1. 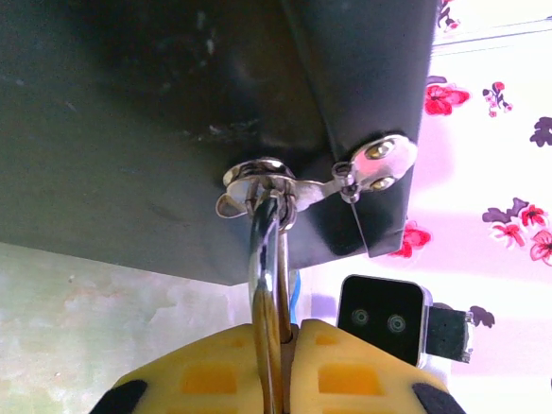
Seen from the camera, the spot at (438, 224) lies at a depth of 26 inches.
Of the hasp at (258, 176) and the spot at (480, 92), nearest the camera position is the hasp at (258, 176).
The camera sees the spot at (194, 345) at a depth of 3 inches.
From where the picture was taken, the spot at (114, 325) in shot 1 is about 7 inches away.
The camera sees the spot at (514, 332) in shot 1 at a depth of 23 inches.
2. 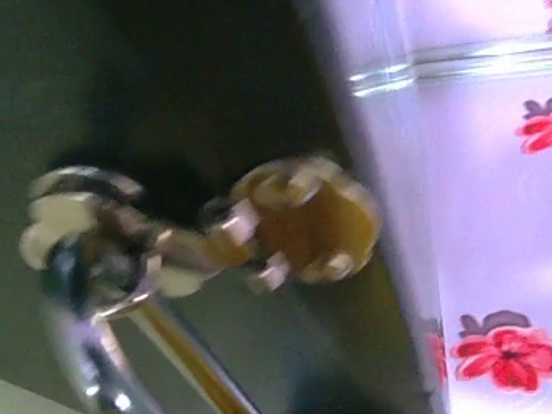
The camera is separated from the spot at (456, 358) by 26 inches.
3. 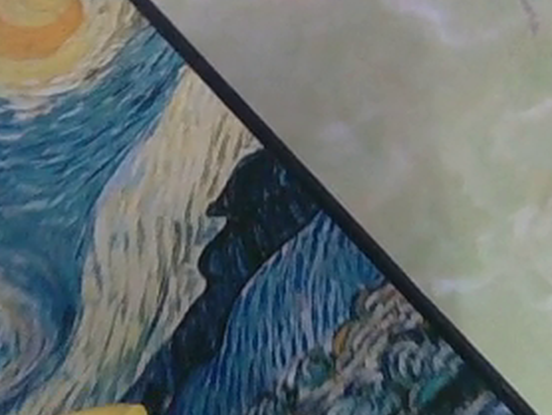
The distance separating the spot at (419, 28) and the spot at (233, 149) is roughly 5 inches.
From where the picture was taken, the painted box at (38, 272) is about 7 inches away.
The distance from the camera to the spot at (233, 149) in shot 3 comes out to 7 inches.
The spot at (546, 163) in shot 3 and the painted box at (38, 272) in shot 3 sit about 7 inches from each other.
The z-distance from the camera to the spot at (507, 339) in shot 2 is 26 inches.
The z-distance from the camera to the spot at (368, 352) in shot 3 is 6 inches.
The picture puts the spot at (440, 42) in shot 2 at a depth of 30 inches.
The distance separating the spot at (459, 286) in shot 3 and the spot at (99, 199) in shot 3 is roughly 5 inches.
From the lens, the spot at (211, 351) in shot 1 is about 3 inches away.
